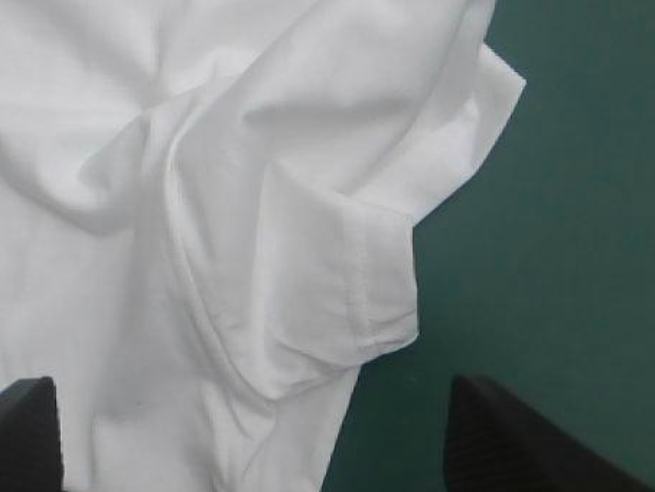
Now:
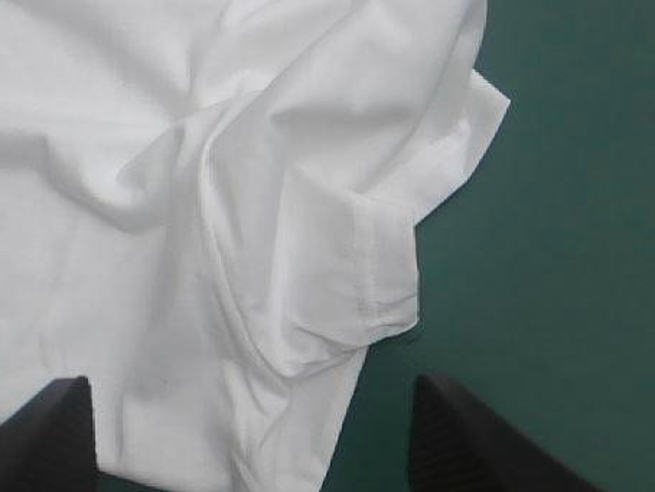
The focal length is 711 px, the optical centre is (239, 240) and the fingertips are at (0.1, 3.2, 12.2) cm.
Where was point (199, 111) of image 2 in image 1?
[168, 100]
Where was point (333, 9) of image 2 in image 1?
out of view
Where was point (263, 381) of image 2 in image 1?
[246, 403]
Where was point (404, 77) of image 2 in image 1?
[399, 64]
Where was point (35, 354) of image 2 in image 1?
out of view
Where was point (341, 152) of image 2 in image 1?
[327, 147]
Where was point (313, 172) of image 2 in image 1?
[297, 171]
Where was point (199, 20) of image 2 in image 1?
out of view
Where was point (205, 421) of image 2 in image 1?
[183, 444]
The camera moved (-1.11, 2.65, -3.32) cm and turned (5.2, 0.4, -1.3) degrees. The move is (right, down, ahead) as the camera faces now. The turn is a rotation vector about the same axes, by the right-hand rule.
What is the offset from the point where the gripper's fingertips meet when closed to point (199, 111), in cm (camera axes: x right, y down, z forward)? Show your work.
Match in image 1: (168, 100)
Lens distortion: small
Without the rotation = (168, 100) rotated by (-5.2, -0.4, 1.3) degrees = (166, 164)
Shift in y = 164 - 111 = 53 px
Pixels from centre = 164 - 240 = -76 px
Depth = (focal length * move down - pixels from centre * move ahead) / shift = (711 * 2.65 - (-76) * (-3.32)) / 53 = (1884.15 - 252.32) / 53 = 1631.83 / 53 = 30.8 cm
Right of the camera = (x - centre x) * depth / focal length = (199 - 239) * 30.8 / 711 = -1.7 cm
Down from the camera = (y - centre y) * depth / focal length = (111 - 240) * 30.8 / 711 = -5.6 cm
Offset = (right, down, depth) - fingertips = (-1.7, -5.6, 30.8) - (0.1, 3.2, 12.2) = (-1.8, -8.8, 18.6) cm
If I closed now, would that point be between the fingertips? no
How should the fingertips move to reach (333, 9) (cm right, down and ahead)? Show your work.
Match in image 1: out of view, so can't triangulate
Estimated depth ≈ 31.6 cm
Right of the camera = (x - centre x) * depth / focal length = (333 - 239) * 31.6 / 711 = 4.2 cm
Down from the camera = (y - centre y) * depth / focal length = (9 - 240) * 31.6 / 711 = -10.3 cm
Offset = (right, down, depth) - fingertips = (4.2, -10.3, 31.6) - (0.1, 3.2, 12.2) = (4.1, -13.5, 19.4) cm
If I closed now, would that point be between the fingertips? no
